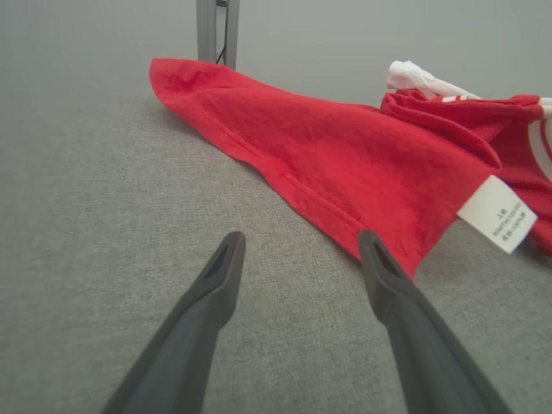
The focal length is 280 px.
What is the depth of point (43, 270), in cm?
11.8
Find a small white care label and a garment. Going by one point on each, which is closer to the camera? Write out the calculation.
Small white care label: at (494, 211), depth ≈ 13.2 cm
Garment: at (374, 173), depth ≈ 16.5 cm
Compare the depths: 13.2 < 16.5
Answer: small white care label
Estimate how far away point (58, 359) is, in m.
0.098
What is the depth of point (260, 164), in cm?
19.1
